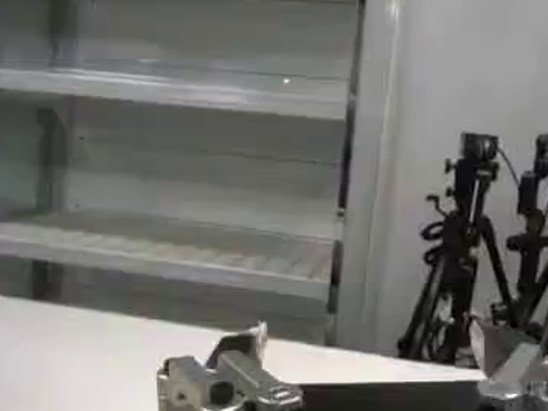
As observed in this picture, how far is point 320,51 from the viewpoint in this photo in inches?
54.90

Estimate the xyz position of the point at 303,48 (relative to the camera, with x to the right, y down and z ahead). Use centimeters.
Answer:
(8.4, -42.0, 140.8)

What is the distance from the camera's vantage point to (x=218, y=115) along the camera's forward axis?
1.466 meters

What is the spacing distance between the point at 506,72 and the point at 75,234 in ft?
4.013

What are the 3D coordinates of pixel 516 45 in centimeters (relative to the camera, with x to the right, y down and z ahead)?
(68.7, -45.8, 138.9)

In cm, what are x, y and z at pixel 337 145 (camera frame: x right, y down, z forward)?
(17.2, -16.0, 136.7)

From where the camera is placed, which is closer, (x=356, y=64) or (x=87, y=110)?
(x=356, y=64)

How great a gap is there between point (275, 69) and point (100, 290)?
0.813 metres

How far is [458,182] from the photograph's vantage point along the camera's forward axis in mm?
1081

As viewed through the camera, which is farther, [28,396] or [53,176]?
[53,176]

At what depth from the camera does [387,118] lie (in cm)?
148.8

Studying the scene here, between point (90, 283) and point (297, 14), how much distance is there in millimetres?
962

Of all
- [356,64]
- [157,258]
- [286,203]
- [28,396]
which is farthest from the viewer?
[286,203]

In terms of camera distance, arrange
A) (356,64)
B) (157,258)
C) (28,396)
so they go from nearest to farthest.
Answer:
(28,396) < (356,64) < (157,258)

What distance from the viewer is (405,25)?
1461 millimetres

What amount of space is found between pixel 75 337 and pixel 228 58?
3.437ft

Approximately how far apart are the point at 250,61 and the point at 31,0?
0.580 meters

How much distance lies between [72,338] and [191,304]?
932 millimetres

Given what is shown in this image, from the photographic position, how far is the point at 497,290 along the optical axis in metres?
1.352

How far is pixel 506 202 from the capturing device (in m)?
1.411

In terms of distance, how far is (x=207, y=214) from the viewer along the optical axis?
1.501m

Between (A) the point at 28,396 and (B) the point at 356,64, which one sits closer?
(A) the point at 28,396

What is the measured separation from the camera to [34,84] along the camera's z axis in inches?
46.00
